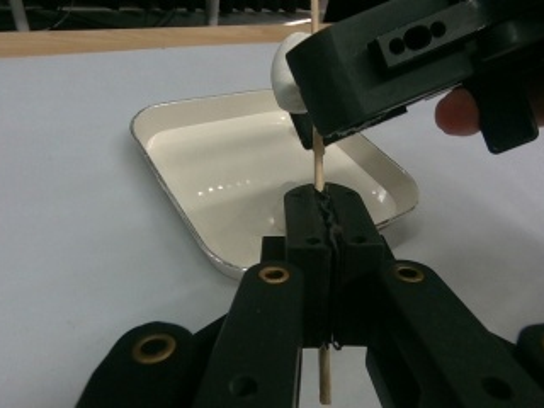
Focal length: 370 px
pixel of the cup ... not visible
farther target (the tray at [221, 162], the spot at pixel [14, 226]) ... the tray at [221, 162]
